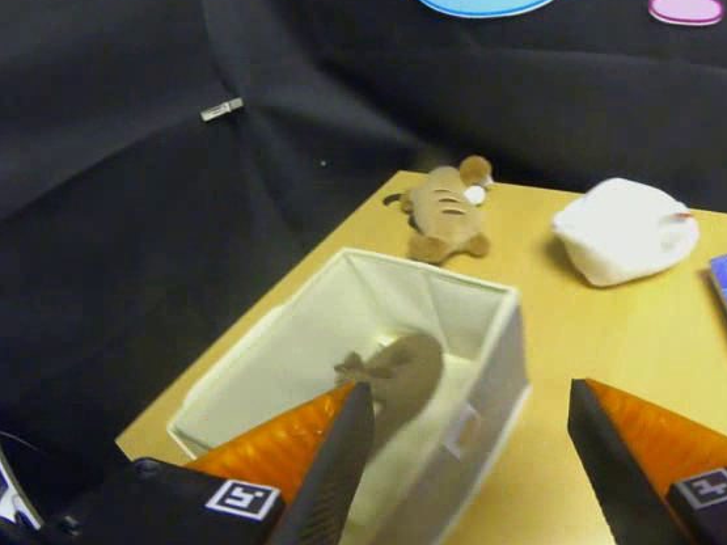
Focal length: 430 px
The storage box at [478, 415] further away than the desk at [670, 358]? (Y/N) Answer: N
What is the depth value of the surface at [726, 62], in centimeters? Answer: 39.2
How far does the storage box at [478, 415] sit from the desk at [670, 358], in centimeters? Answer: 25.9
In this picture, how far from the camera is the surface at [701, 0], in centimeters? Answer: 34.7
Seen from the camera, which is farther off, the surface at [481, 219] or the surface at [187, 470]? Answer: surface at [481, 219]
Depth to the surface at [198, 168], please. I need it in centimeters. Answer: 92.0
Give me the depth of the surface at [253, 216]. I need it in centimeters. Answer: 105.0
